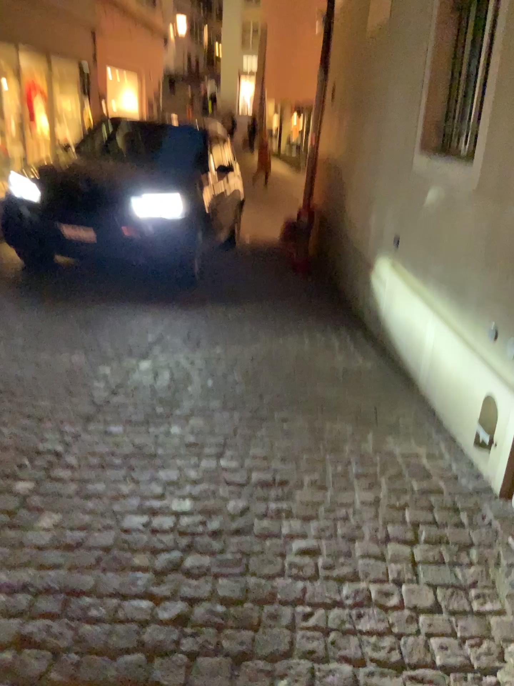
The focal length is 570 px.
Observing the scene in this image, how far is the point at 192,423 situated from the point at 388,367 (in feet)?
4.91

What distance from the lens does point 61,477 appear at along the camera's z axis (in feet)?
7.95

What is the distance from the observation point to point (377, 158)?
4707 mm

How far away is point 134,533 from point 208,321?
113 inches

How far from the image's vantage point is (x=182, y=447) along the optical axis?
8.79ft

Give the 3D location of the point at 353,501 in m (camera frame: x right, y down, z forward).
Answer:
(0.39, 0.66, 2.24)

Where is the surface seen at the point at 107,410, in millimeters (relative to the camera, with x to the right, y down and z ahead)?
(-807, 403, 3061)

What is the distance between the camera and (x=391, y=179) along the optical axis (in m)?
4.32

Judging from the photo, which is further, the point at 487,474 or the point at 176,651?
the point at 487,474

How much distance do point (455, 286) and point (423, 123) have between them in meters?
1.48

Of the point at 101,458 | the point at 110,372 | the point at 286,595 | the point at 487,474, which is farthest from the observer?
the point at 110,372

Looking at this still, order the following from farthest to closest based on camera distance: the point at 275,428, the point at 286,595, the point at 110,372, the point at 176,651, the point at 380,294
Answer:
the point at 380,294
the point at 110,372
the point at 275,428
the point at 286,595
the point at 176,651

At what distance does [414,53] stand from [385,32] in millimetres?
778

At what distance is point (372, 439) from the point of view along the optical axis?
2750 millimetres

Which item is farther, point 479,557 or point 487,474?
point 487,474

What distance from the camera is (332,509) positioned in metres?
2.19

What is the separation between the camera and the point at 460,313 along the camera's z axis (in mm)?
2746

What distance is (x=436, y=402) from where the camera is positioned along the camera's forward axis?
305 centimetres

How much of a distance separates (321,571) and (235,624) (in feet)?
1.14

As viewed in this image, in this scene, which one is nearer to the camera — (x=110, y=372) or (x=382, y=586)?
(x=382, y=586)

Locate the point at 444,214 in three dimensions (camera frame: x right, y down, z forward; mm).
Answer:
(1024, -658, 3072)

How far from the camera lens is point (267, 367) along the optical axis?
373 centimetres

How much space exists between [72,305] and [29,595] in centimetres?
353
